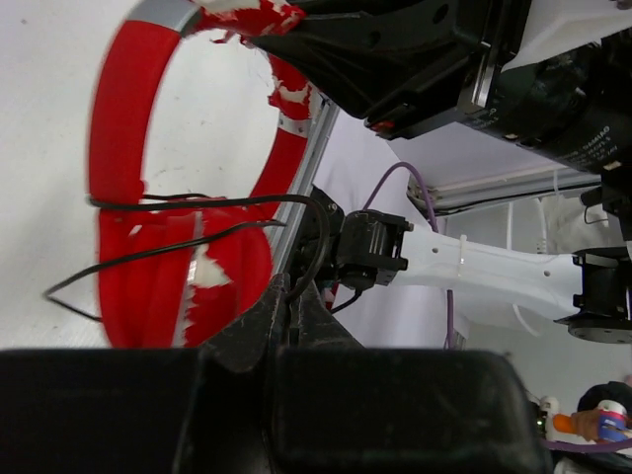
How much farther the spot at pixel x=327, y=56 is than the spot at pixel x=399, y=61 from the camera: 26 millimeters.
The extra depth of the spot at pixel x=503, y=203 over the headphones seen at x=147, y=277 is 556 millimeters.
By my estimate, the spot at pixel x=503, y=168 is 687 millimeters from the camera.
Relative to the camera, the spot at pixel x=584, y=38 sits at a depth of 127 millimeters.
